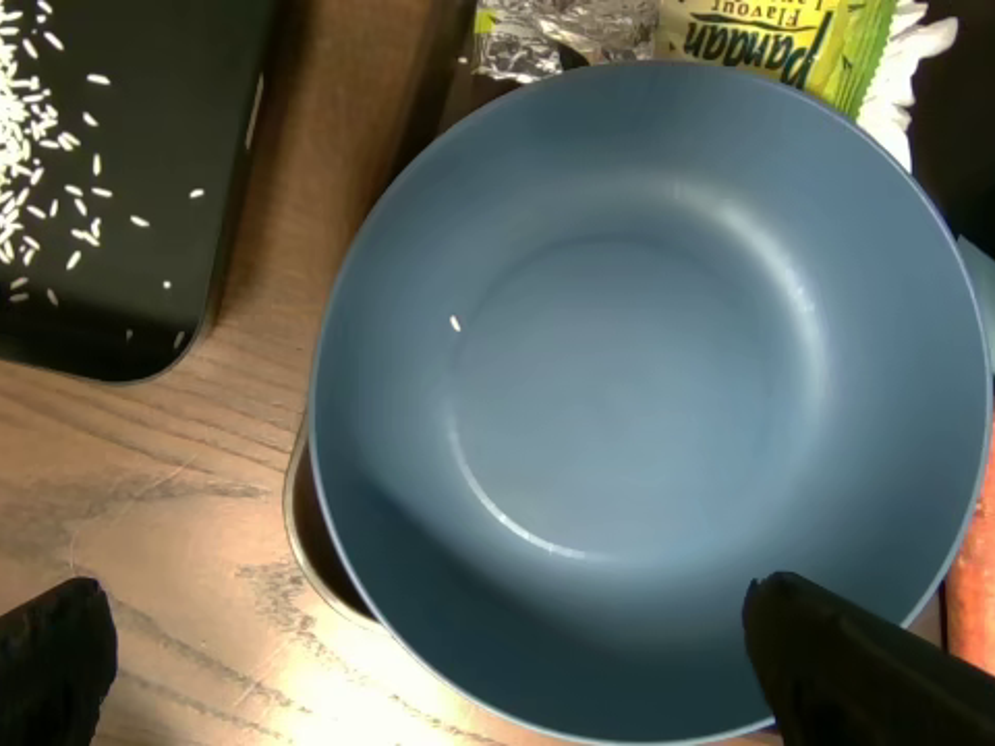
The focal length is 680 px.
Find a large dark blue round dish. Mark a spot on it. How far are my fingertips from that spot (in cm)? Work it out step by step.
Where the fingertips would meet: pixel (419, 612), depth ~ 9.5 cm
Large dark blue round dish: pixel (654, 392), depth ~ 24.2 cm
Ahead = object depth - fingertip depth = 24.2 - 9.5 = 14.7 cm
Right of the fingertips ~ 8.3 cm
Down from the fingertips ~ -2.7 cm
Straight-line distance = sqrt(ahead**2 + right**2 + down**2) = sqrt(14.7**2 + 8.3**2 + (-2.7)**2) = 17.1 cm
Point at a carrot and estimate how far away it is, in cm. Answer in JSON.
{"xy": [993, 572], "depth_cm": 23.1}
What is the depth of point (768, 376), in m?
0.242
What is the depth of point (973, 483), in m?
0.198
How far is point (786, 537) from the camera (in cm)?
23.5
